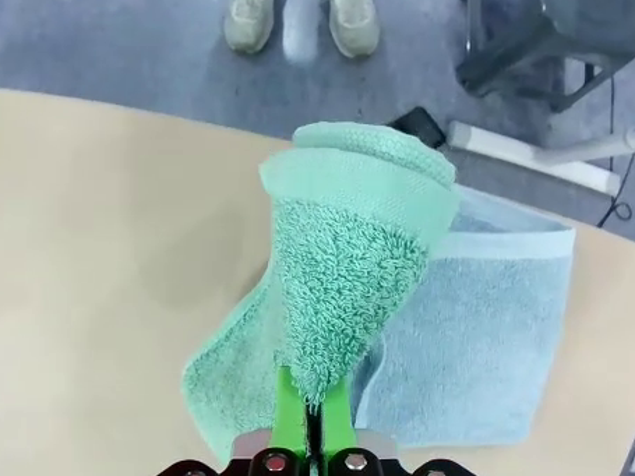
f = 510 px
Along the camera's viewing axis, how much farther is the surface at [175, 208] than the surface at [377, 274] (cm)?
22.2

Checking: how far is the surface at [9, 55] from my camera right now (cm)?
120.4

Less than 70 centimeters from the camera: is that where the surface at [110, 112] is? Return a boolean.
true

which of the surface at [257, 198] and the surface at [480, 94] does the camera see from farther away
surface at [480, 94]

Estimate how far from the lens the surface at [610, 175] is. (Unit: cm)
125.2

